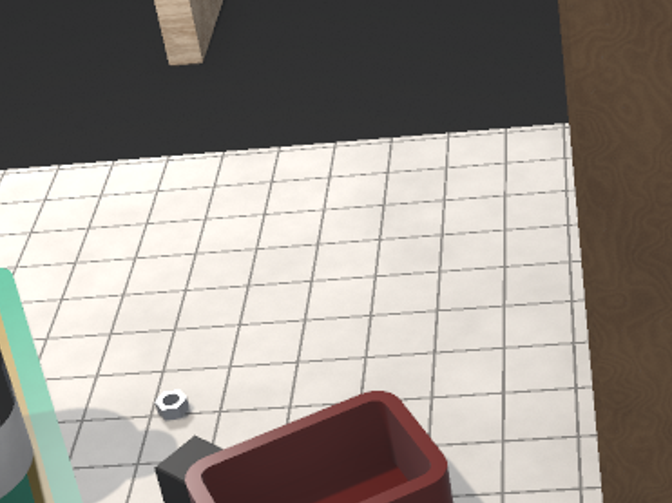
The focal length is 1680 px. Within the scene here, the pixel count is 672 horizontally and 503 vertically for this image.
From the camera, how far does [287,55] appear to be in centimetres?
263.3

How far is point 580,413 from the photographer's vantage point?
909 mm

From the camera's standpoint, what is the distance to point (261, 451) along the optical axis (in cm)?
86.1

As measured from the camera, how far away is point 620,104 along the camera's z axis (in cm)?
67.1

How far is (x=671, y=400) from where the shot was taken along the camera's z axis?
2.478 feet

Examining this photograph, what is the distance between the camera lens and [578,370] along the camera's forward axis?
0.94m

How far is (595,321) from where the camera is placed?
735 millimetres

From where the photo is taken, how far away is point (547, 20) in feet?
8.53

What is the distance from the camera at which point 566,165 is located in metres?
1.12
